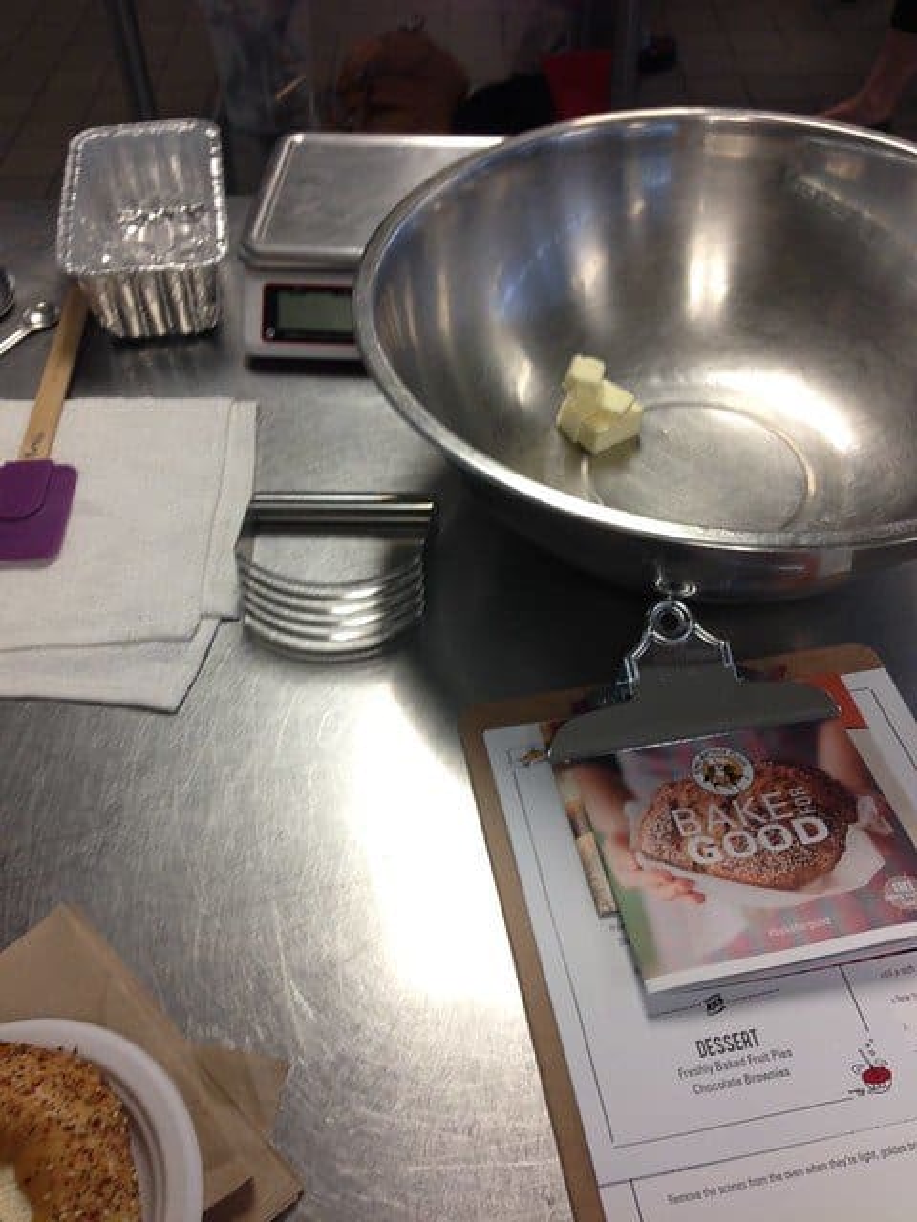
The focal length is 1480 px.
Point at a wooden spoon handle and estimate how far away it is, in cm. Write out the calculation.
Pixel: (56, 379)
Opposite edges: (33, 457), (79, 289)
Apparent size = √((79 - 33)² + (457 - 289)²) = 174 px
Real size ≈ 11.0 cm
Distance from the camera = focal length · real size / apparent size = 1480 · 11.0 / 174 = 93.6 cm
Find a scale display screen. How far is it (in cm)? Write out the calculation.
Pixel: (306, 314)
Opposite edges: (264, 310), (352, 319)
Apparent size = √((352 - 264)² + (319 - 310)²) = 88 px
Real size ≈ 5.5 cm
Distance from the camera = focal length · real size / apparent size = 1480 · 5.5 / 88 = 92.5 cm
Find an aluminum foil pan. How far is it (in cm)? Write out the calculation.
Pixel: (146, 226)
Opposite edges: (140, 123), (151, 335)
Apparent size = √((151 - 140)² + (335 - 123)²) = 212 px
Real size ≈ 13.8 cm
Distance from the camera = focal length · real size / apparent size = 1480 · 13.8 / 212 = 96.3 cm
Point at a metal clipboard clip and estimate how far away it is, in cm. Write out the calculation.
Pixel: (682, 694)
Opposite edges: (556, 732), (824, 694)
Apparent size = √((824 - 556)² + (732 - 694)²) = 271 px
Real size ≈ 14.0 cm
Distance from the camera = focal length · real size / apparent size = 1480 · 14.0 / 271 = 76.5 cm
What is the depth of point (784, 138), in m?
0.89
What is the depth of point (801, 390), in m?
0.92
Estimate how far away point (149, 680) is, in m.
0.81
